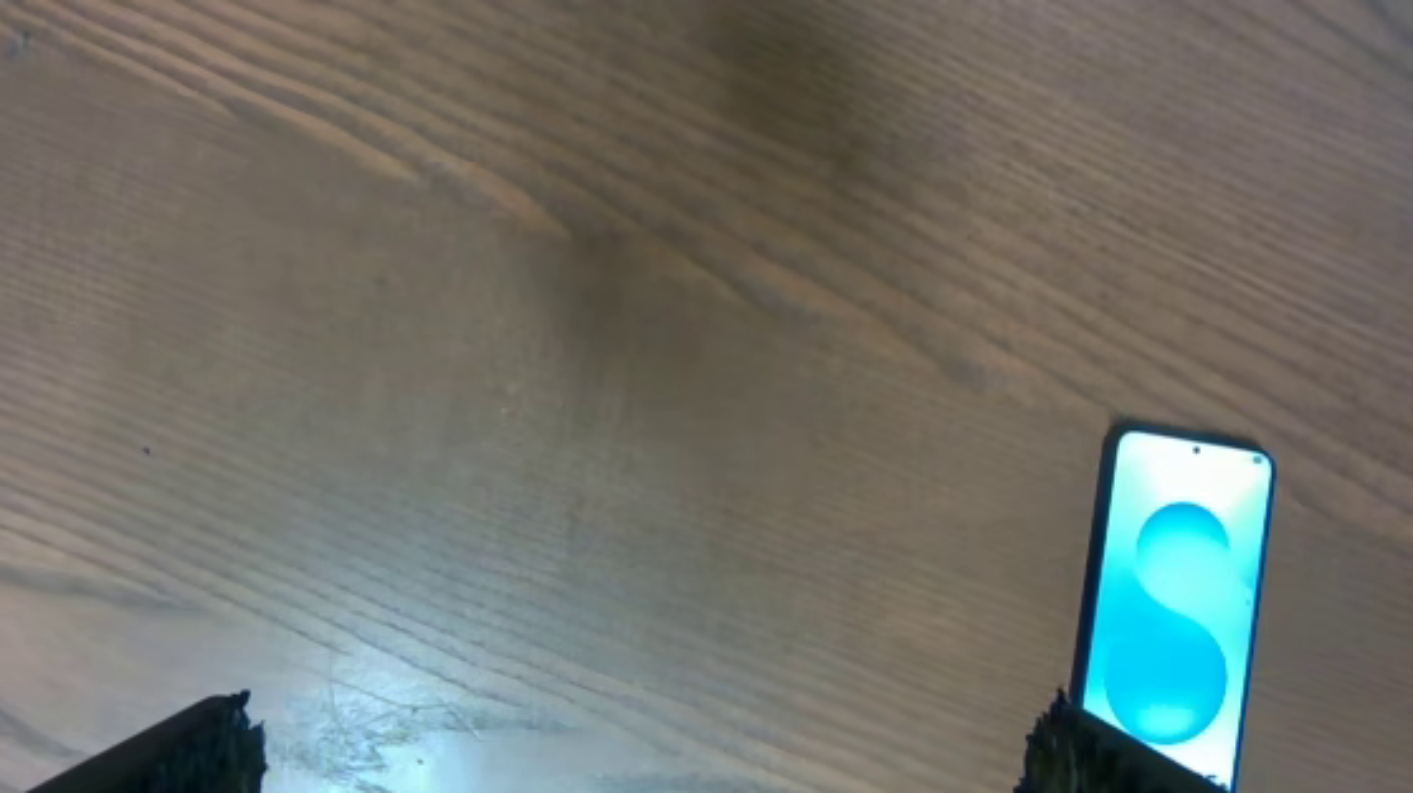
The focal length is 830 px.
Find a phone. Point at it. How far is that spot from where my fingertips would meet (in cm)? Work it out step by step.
Where the fingertips would meet: pixel (641, 748), depth ≈ 9.5 cm
Phone: pixel (1186, 482), depth ≈ 34.5 cm
Forward = object depth - fingertip depth = 34.5 - 9.5 = 25.0 cm
Right of the fingertips ≈ 22.8 cm
Down from the fingertips ≈ -2.3 cm
Straight-line distance = sqrt(forward^2 + right^2 + down^2) = sqrt(25.0^2 + 22.8^2 + (-2.3)^2) = 33.9 cm
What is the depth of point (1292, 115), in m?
0.366
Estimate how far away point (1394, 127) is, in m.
0.371
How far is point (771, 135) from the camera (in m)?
0.337
